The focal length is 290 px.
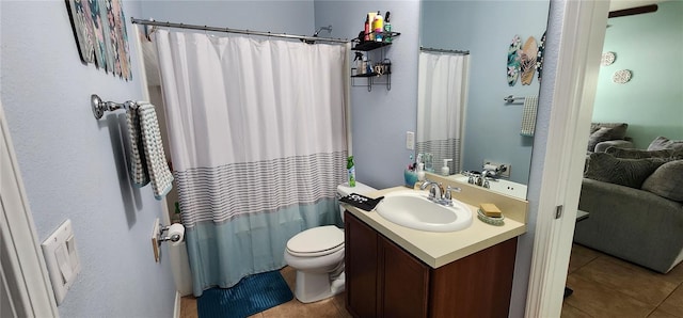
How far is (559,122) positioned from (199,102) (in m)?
1.97

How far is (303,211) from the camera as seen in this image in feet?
8.02

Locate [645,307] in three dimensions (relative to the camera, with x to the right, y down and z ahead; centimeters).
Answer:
(202, 99, 191)

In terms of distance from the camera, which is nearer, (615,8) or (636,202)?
(636,202)

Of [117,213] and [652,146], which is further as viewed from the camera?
[652,146]

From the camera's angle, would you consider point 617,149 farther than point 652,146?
No

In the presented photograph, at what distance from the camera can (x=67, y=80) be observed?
645 millimetres

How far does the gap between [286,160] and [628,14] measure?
5.28 m

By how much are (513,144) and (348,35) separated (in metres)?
1.52

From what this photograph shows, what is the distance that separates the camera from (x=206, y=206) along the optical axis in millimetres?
2055

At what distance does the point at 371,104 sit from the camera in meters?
2.18

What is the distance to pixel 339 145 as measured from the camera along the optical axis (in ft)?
8.20

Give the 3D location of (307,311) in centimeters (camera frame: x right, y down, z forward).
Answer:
(-23, 102, 193)

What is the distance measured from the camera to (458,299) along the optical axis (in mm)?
1169

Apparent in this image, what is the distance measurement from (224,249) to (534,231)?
193cm

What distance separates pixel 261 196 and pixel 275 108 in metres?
0.69

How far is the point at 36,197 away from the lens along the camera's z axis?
47 cm

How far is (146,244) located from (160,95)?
126cm

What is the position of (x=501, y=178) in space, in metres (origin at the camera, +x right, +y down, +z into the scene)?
(0.79, 0.10, 1.43)

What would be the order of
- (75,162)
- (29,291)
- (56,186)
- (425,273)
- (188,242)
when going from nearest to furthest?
(29,291) < (56,186) < (75,162) < (425,273) < (188,242)

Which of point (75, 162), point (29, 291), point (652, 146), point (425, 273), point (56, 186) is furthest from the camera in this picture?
point (652, 146)

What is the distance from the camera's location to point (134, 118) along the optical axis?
0.93 meters

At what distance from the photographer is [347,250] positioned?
5.59 feet
